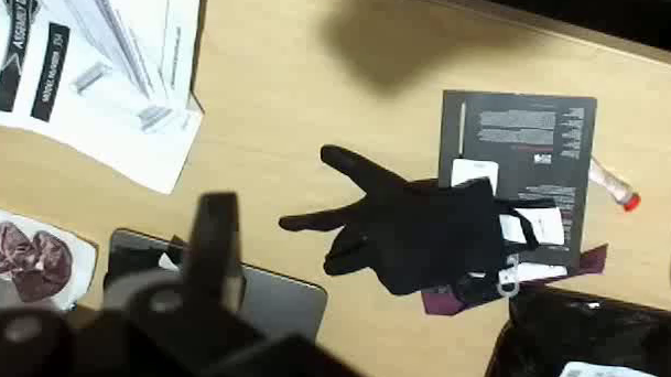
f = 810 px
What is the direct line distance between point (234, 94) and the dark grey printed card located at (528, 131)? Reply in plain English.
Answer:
Close to 10.3 in.
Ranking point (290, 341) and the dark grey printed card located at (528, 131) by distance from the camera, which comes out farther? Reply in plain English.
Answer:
Farther: the dark grey printed card located at (528, 131)
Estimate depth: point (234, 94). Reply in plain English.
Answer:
About 28.8 in.
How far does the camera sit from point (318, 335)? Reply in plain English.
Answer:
Maybe 36.0 in.
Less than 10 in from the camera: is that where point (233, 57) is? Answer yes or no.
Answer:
No.
